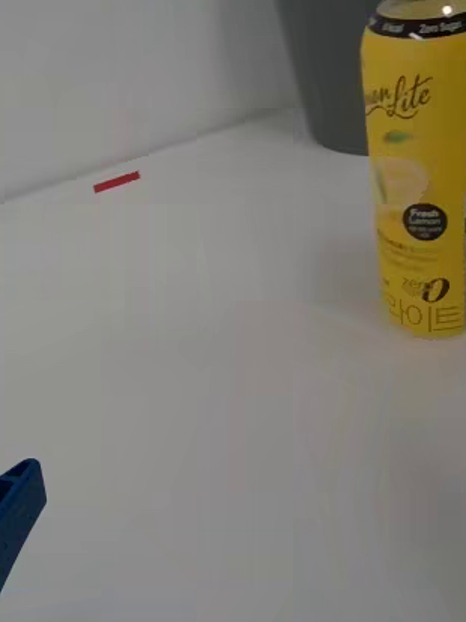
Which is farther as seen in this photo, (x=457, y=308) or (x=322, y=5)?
(x=322, y=5)

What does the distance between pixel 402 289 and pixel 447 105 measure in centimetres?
10.4

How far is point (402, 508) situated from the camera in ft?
0.808

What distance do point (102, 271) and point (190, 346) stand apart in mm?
132

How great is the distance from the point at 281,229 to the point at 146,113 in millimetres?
232

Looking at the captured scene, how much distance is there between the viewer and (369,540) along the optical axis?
0.784ft

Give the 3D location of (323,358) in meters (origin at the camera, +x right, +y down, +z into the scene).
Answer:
(0.051, 0.026, 0.329)

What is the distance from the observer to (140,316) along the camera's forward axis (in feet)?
1.326

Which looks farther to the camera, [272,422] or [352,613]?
[272,422]

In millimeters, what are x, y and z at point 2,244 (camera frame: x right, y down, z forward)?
(-206, -60, 538)

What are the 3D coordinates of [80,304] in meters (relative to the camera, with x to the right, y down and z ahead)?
(-0.110, -0.005, 0.434)

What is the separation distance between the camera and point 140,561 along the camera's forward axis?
10.18 inches

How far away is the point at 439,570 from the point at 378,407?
8.6 centimetres

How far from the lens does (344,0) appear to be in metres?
0.421

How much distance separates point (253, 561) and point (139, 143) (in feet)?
1.533

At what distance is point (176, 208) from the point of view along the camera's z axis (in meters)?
0.512

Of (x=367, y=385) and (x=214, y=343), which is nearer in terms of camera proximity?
(x=367, y=385)

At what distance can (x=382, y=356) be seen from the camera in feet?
1.046

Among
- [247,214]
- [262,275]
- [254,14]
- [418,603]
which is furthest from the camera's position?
[254,14]

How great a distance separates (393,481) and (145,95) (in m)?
0.460

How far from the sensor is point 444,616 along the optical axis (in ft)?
0.686

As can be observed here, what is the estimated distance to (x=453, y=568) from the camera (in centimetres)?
22.1

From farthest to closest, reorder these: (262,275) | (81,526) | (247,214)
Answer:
(247,214), (262,275), (81,526)
